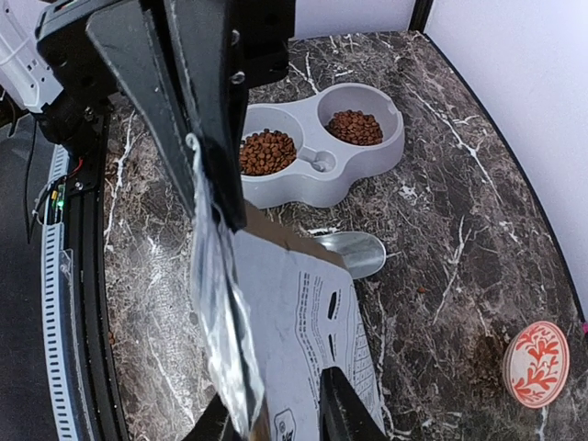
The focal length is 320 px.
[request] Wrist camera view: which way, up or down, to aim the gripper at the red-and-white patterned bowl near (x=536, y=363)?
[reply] Down.
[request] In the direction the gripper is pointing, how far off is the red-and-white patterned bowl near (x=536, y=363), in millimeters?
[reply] 136mm.
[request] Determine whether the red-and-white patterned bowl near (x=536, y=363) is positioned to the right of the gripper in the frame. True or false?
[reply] True.
